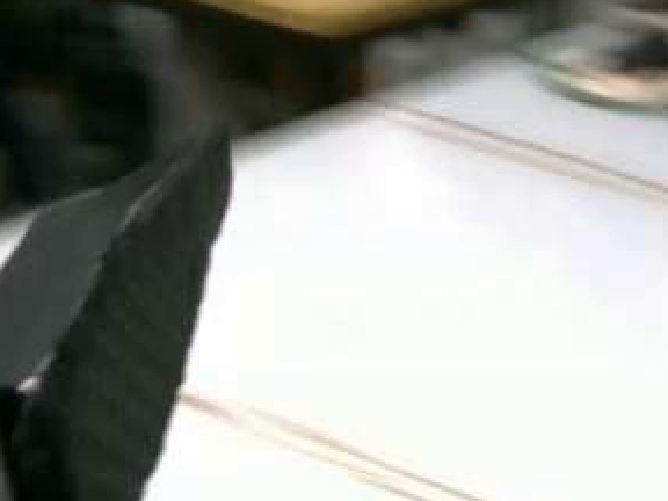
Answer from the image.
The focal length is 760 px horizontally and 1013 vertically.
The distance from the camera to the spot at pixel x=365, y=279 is 487 mm.
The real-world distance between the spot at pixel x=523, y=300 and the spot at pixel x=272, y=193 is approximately 222 mm.
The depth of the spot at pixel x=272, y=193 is 593 mm.
